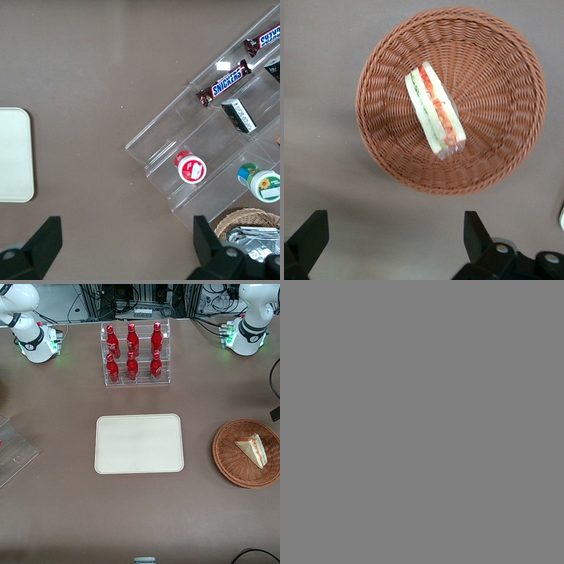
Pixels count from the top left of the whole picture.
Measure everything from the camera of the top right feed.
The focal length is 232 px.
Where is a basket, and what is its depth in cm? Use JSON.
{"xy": [503, 131], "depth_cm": 40.6}
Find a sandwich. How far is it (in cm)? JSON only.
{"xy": [434, 110], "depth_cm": 31.9}
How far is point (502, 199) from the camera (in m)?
0.46
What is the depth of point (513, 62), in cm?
35.5
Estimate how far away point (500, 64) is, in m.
0.38
